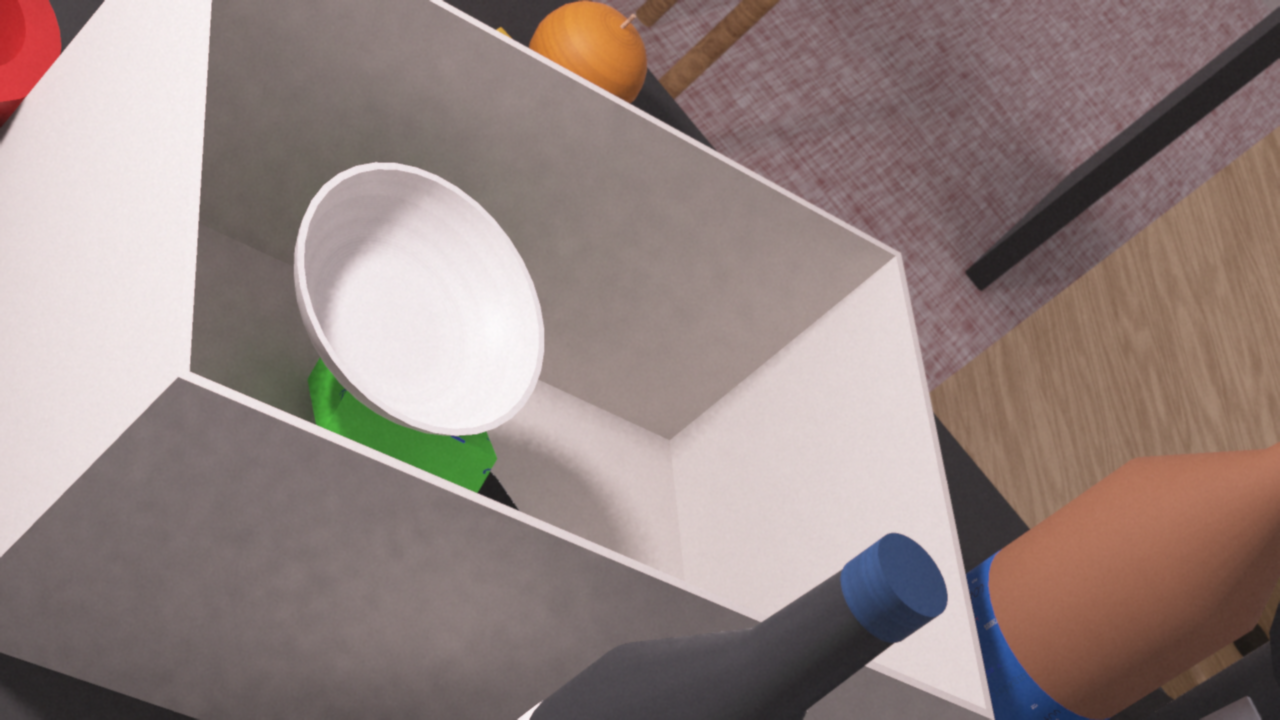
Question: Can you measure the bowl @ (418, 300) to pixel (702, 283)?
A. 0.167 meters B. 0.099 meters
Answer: A

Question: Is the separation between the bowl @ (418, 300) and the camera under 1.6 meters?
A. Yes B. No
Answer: A

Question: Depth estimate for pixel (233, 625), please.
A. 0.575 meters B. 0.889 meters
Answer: B

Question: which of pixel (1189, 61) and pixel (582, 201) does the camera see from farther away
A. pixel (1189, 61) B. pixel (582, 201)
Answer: A

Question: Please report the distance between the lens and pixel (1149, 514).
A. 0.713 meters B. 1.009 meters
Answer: B

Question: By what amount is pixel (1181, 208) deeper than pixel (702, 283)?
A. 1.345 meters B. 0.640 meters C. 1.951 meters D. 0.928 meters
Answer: A

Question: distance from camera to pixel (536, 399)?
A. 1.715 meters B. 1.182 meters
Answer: B

